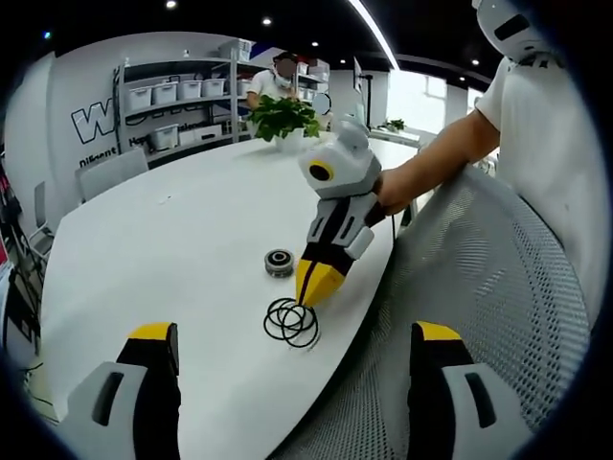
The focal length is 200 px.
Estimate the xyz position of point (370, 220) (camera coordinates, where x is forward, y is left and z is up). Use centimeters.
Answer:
(20.4, -7.0, 1.4)

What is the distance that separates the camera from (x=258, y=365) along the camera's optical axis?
0.171 meters

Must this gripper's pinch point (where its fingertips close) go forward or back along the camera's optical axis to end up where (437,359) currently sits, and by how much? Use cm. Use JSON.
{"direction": "back", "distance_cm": 5.5}

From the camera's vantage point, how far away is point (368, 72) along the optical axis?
12.749 feet

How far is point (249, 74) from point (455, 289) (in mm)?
3732

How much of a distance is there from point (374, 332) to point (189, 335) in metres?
0.221

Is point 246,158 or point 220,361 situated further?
point 246,158

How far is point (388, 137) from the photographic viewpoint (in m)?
3.064

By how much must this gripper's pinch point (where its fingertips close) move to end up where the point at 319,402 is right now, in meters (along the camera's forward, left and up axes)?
(0.027, -0.012, -0.099)

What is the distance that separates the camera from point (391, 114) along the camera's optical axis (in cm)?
422.1

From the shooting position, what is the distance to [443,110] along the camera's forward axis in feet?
11.408

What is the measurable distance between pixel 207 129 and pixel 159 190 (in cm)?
214.0

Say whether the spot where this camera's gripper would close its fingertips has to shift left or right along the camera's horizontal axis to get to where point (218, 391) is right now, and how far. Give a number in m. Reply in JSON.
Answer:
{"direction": "left", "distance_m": 0.086}

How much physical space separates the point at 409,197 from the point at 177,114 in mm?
2959

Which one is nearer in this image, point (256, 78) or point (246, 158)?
point (246, 158)

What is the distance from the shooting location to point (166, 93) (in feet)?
4.475

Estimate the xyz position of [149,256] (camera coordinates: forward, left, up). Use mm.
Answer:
(300, 288, -41)

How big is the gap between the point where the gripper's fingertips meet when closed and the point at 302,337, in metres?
0.100

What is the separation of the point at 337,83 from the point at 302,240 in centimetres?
578.6

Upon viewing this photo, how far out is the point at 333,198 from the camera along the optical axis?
9.48 inches

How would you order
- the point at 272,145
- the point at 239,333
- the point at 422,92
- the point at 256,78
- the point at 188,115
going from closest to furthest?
the point at 239,333
the point at 272,145
the point at 256,78
the point at 188,115
the point at 422,92

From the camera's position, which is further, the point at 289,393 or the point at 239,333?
the point at 239,333

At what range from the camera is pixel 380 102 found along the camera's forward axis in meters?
4.182

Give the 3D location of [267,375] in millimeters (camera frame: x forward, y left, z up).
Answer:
(162, 35, -137)

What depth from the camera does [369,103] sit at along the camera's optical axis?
1879 mm

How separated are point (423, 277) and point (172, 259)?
0.385 meters

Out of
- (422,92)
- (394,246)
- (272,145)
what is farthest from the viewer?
(422,92)
